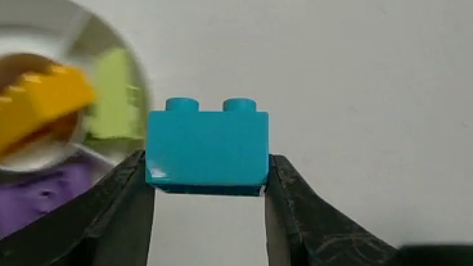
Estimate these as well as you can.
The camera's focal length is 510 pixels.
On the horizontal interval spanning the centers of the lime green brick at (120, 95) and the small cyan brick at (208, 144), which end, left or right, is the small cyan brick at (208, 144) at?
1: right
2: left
1
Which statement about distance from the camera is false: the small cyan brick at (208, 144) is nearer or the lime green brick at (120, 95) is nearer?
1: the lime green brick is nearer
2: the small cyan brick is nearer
1
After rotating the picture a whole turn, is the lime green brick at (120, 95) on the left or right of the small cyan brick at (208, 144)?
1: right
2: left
2
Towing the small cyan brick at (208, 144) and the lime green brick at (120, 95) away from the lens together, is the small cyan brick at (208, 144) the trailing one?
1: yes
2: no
1
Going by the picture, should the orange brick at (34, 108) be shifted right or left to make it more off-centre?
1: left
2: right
1
